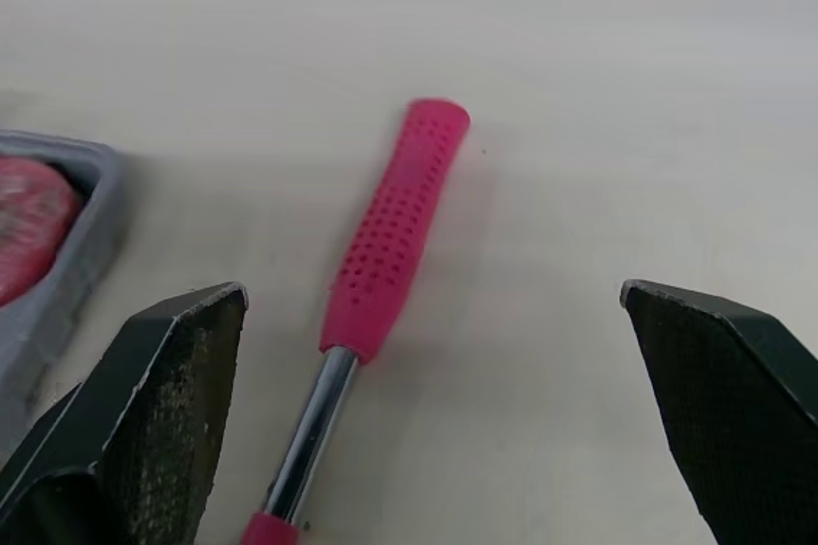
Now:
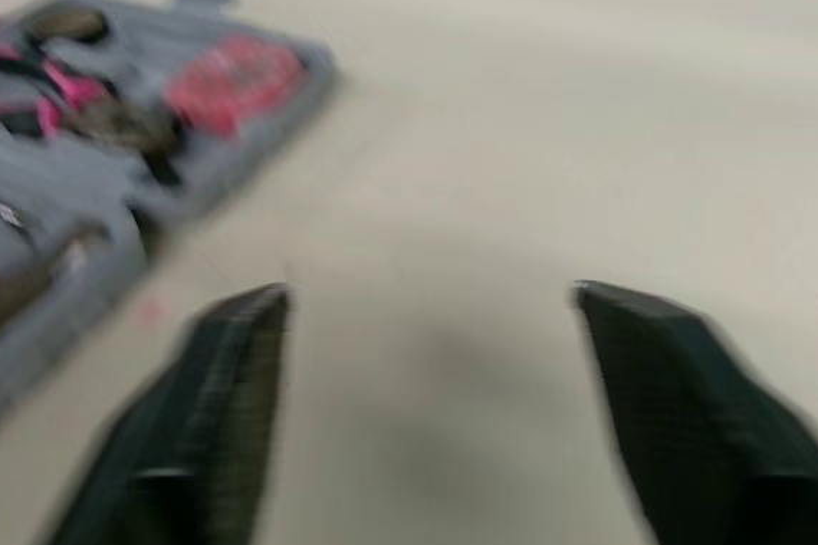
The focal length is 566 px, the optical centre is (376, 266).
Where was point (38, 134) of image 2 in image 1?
out of view
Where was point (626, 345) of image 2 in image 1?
on the gripper
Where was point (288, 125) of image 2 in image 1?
[75, 311]
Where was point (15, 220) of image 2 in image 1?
out of view
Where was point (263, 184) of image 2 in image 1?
hidden
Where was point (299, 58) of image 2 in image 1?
[66, 175]
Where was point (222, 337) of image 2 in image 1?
on the gripper
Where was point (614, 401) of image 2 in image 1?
on the gripper
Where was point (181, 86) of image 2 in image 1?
out of view
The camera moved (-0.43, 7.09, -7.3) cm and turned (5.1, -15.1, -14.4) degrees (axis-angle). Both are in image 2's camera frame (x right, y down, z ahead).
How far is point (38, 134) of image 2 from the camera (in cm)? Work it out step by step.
Same point in image 1: out of view, so can't triangulate
Depth by eye ≈ 23.9 cm
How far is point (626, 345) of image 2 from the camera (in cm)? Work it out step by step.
Same point in image 1: it moves with the camera, so can't triangulate
Depth by eye ≈ 8.3 cm
